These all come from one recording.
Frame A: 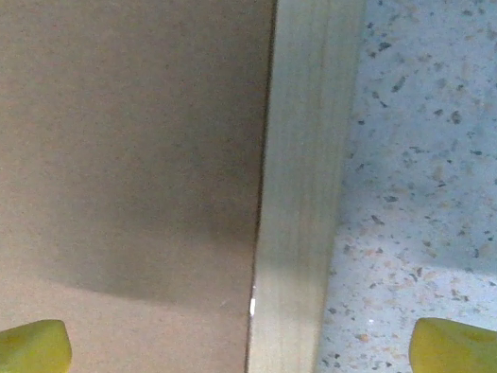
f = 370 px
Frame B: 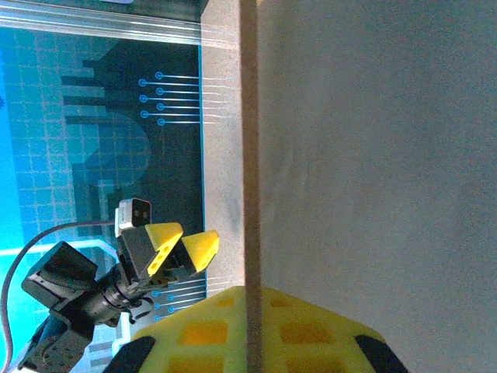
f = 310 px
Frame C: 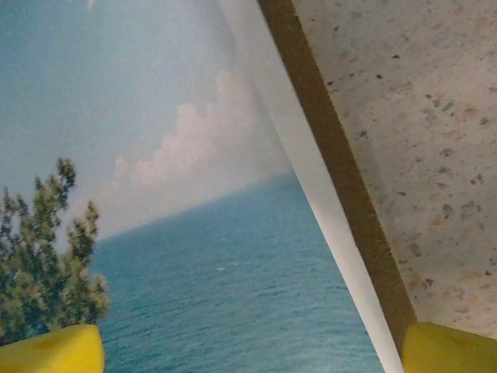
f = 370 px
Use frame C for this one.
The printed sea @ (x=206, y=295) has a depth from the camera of 15.0 centimetres.
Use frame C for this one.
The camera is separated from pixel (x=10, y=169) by 21.4 centimetres.
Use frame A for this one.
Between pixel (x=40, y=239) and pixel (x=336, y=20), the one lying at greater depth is pixel (x=40, y=239).
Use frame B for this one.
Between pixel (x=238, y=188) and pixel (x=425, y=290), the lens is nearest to pixel (x=425, y=290).
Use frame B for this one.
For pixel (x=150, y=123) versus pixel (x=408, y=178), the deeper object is pixel (x=150, y=123).
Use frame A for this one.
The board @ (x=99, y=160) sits 11.9 centimetres from the camera.
